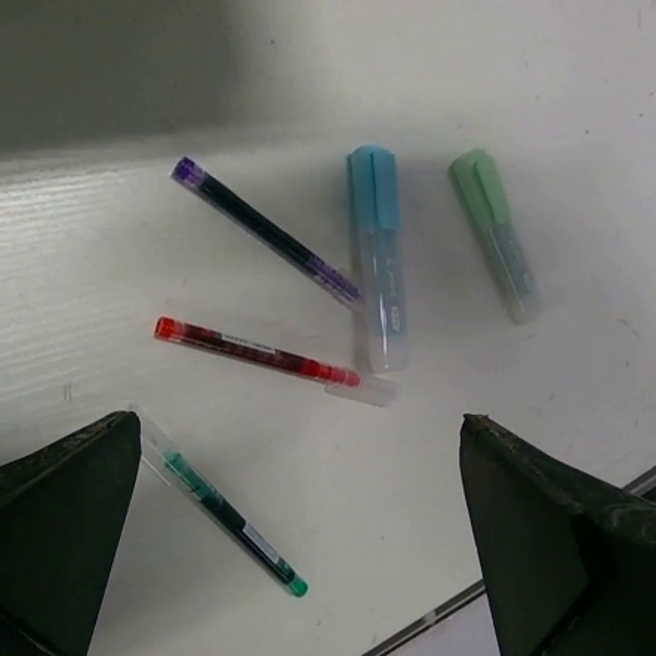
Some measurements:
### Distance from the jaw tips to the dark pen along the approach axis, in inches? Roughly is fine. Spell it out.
six inches

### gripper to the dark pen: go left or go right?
left

